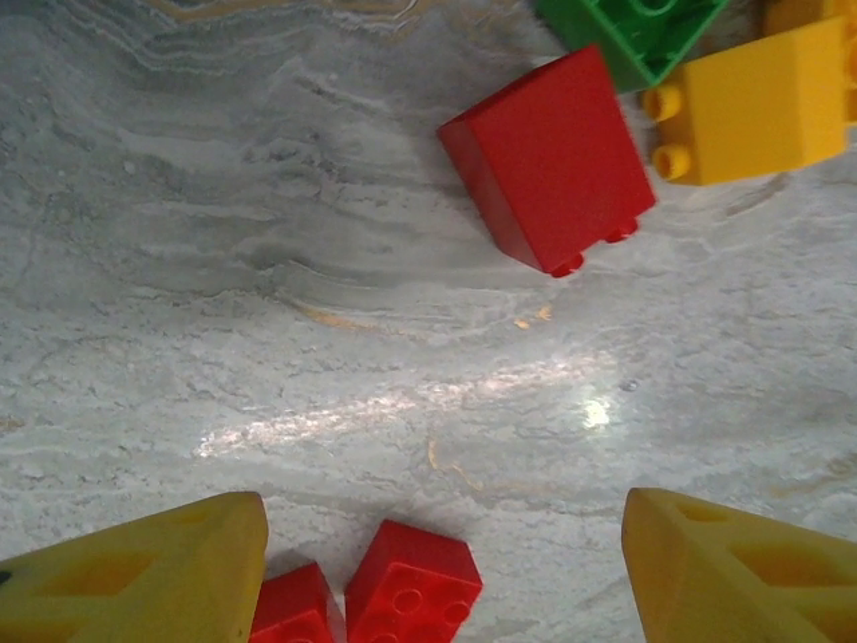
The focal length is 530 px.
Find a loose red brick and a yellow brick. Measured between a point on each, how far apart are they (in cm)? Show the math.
Loose red brick: pixel (549, 160), depth ~ 11.3 cm
Yellow brick: pixel (757, 101), depth ~ 12.4 cm
Difference in the image plane ~ 5.5 cm
Depth difference = 12.4 - 11.3 = 1.1 cm
Distance = sqrt(difference in the image plane**2 + depth difference**2) = sqrt(5.5**2 + 1.1**2) = 5.6 cm
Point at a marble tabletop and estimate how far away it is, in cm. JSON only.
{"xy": [335, 335], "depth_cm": 14.6}
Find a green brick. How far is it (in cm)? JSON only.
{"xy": [636, 34], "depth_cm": 12.2}
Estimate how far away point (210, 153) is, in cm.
12.7
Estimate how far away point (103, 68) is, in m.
0.118
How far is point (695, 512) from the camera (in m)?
0.078
